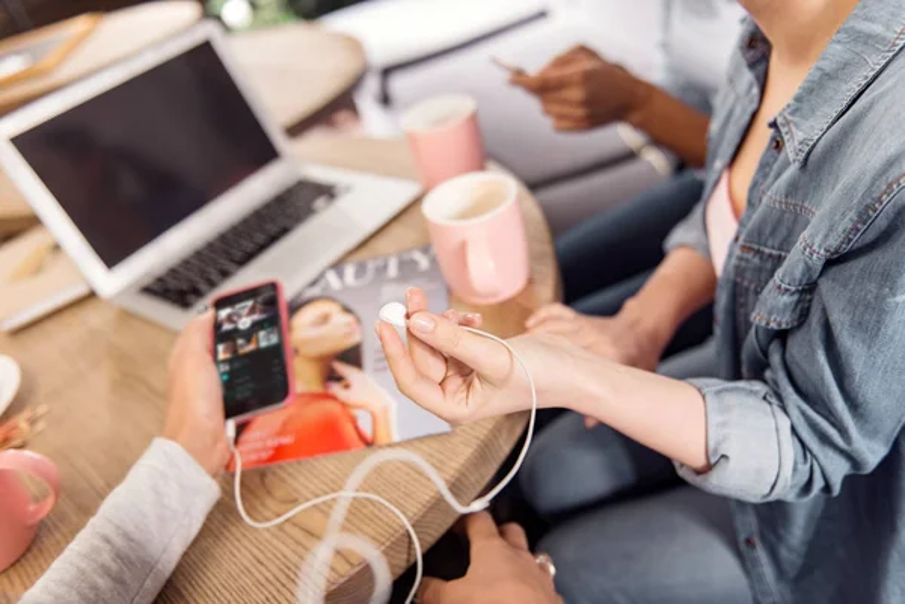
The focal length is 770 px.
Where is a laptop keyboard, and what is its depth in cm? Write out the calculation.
Pixel: (240, 243)
Opposite edges: (156, 296), (331, 184)
Apparent span = sqrt((331 - 156)^2 + (296 - 184)^2) = 208 px
Physical span ≈ 24.4 cm
Distance from the camera = focal length * physical span / apparent span = 770 * 24.4 / 208 = 90.3 cm
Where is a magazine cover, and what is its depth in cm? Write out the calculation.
Pixel: (346, 366)
Opposite edges: (293, 459), (411, 249)
Apparent span = sqrt((411 - 293)^2 + (459 - 249)^2) = 241 px
Physical span ≈ 22.5 cm
Distance from the camera = focal length * physical span / apparent span = 770 * 22.5 / 241 = 71.9 cm
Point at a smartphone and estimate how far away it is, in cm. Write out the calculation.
Pixel: (252, 349)
Opposite edges: (251, 416), (252, 286)
Apparent span = sqrt((252 - 251)^2 + (416 - 286)^2) = 130 px
Physical span ≈ 12.4 cm
Distance from the camera = focal length * physical span / apparent span = 770 * 12.4 / 130 = 73.4 cm
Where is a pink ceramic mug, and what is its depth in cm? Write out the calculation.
Pixel: (478, 236)
Opposite edges: (463, 175), (495, 302)
Apparent span = sqrt((495 - 463)^2 + (302 - 175)^2) = 131 px
Physical span ≈ 12.5 cm
Distance from the camera = focal length * physical span / apparent span = 770 * 12.5 / 131 = 73.5 cm
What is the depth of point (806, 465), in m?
0.635
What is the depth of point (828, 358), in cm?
60.2
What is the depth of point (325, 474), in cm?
65.2
